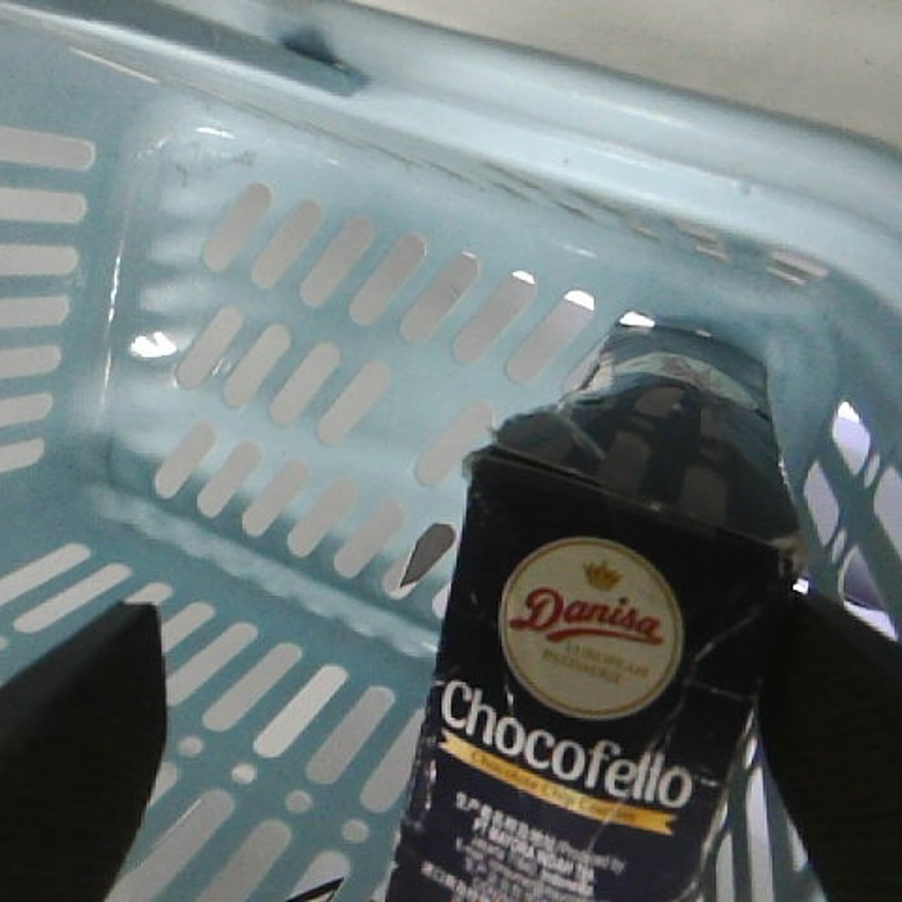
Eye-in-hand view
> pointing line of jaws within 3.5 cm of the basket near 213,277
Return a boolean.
false
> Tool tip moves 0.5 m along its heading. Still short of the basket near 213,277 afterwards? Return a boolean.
false
